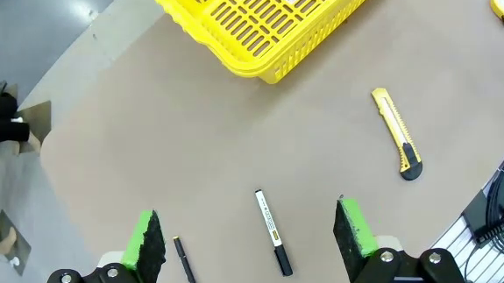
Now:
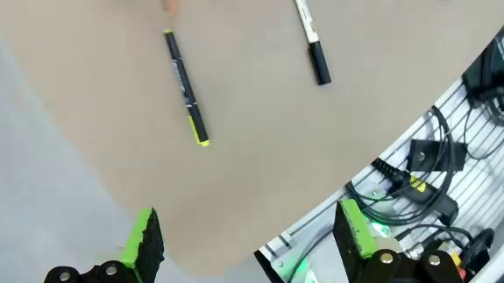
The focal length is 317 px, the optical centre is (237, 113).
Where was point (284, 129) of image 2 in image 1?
out of view
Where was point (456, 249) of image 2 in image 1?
out of view
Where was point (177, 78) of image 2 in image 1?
[182, 269]
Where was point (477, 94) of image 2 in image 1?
[481, 235]
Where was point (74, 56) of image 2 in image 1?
[118, 245]
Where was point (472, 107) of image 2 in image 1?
[476, 248]
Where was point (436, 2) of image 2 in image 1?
[401, 186]
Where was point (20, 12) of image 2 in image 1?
[81, 208]
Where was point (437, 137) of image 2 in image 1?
hidden
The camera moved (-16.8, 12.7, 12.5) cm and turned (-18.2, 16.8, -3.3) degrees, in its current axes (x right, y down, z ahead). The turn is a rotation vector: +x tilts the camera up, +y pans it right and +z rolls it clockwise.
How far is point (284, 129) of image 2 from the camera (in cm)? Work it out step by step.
Same point in image 1: out of view, so can't triangulate
Depth by eye: about 35.7 cm
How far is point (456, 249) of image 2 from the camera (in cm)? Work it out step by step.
Same point in image 1: out of view, so can't triangulate
Depth by eye: about 53.5 cm
